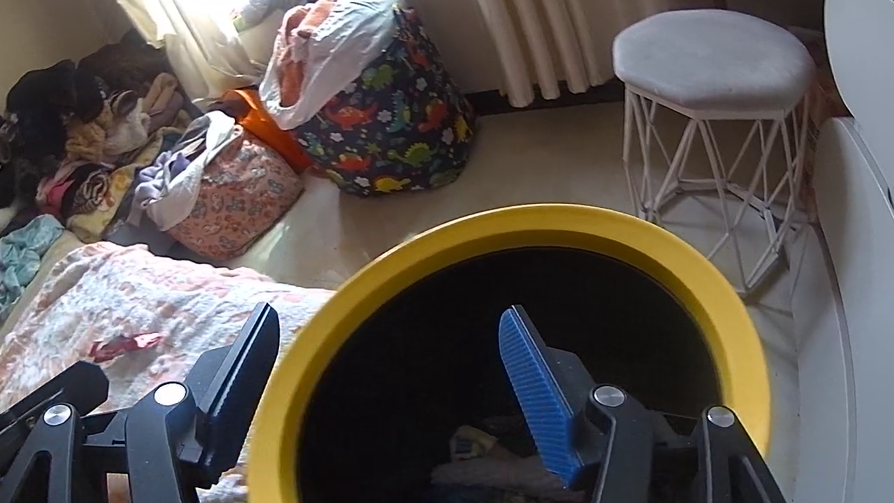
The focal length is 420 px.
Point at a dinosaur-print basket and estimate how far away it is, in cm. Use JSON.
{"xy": [401, 126], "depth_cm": 109.8}
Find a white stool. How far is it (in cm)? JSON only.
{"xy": [713, 65], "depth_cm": 40.6}
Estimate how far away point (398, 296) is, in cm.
27.6
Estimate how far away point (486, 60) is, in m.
1.220
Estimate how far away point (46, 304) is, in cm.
60.7
